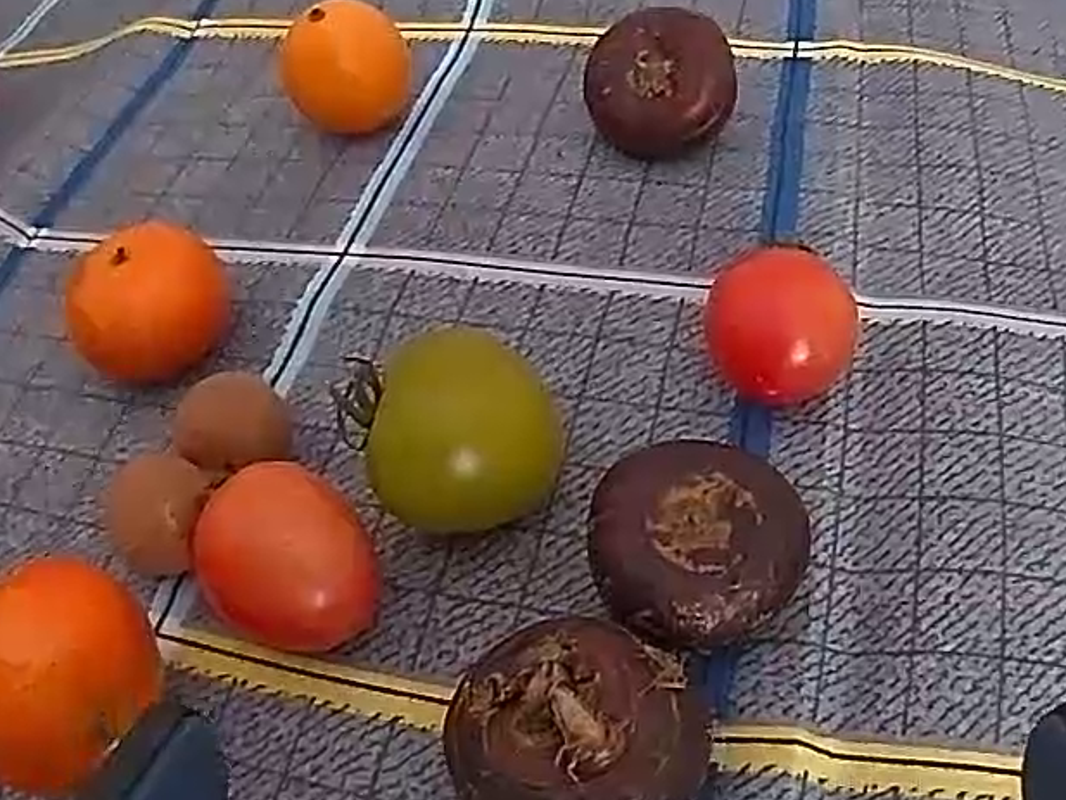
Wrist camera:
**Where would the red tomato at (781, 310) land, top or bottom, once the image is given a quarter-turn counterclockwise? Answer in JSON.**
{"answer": "top"}

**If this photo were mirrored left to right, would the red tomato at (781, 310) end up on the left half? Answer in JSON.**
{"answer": "yes"}

